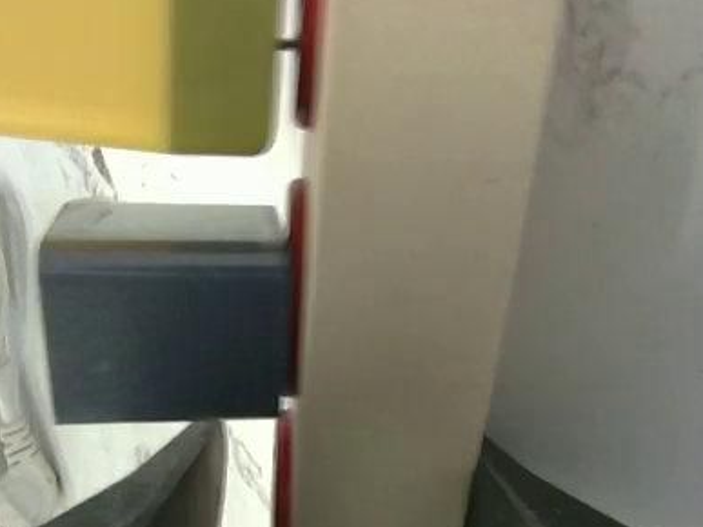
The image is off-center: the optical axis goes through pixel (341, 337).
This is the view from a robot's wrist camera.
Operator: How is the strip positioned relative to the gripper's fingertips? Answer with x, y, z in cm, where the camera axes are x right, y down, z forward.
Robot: (1.0, -1.8, -4.8)
